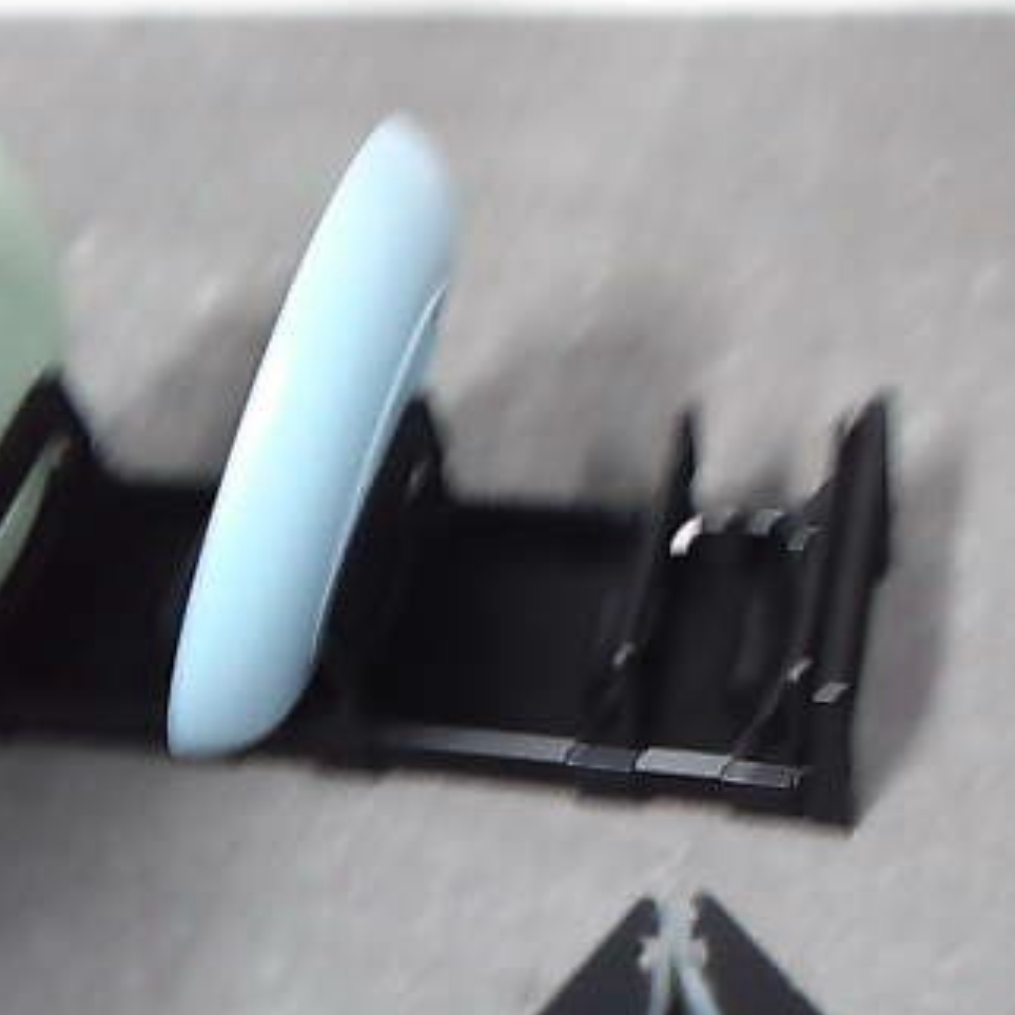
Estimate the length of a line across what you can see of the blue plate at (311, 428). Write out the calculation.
Actual size ≈ 19.1 cm
Opposite edges: (196, 758), (428, 139)
Size in pixels = √((428 − 196)² + (758 − 139)²) = 661 px
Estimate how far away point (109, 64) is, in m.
0.776
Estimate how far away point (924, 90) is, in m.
0.676
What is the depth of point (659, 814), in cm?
47.3
